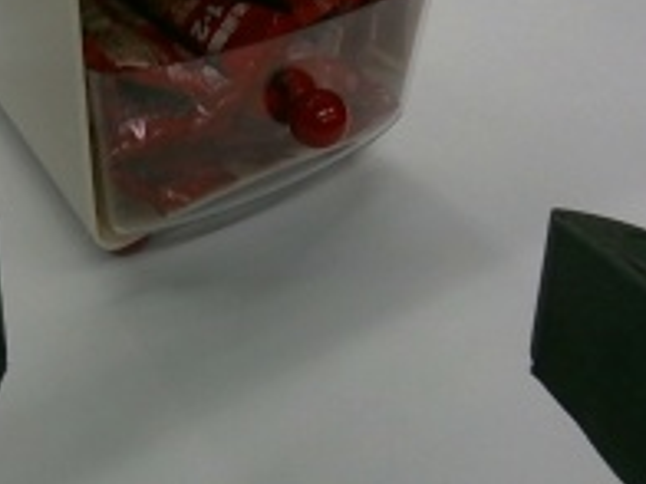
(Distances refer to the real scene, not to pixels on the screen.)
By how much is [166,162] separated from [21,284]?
65 millimetres

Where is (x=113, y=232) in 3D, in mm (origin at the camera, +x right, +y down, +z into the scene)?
(-63, -3, 210)

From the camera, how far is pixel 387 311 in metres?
0.234

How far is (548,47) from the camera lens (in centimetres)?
36.4

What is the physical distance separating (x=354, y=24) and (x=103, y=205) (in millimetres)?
94

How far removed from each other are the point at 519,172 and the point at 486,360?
95 mm

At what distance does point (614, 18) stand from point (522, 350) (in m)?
0.239

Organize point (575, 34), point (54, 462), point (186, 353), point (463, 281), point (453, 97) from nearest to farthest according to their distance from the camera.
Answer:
point (54, 462), point (186, 353), point (463, 281), point (453, 97), point (575, 34)

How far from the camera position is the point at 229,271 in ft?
0.773

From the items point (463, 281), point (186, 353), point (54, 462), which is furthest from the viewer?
point (463, 281)

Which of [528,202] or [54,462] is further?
[528,202]

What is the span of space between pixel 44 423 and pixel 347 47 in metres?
0.143

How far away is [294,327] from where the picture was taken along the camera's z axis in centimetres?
22.4

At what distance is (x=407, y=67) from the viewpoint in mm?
249

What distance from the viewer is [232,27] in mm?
214

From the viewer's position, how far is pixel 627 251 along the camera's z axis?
91 mm

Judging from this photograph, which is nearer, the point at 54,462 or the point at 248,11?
the point at 54,462

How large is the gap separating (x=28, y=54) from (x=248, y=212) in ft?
0.313

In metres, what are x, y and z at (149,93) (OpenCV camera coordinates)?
(-0.046, -0.040, 0.185)

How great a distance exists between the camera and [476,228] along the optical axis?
26.5 cm

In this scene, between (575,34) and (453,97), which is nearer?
(453,97)

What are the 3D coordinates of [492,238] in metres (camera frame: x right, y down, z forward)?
(0.058, -0.002, 0.263)

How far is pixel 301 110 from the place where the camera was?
20.4 cm
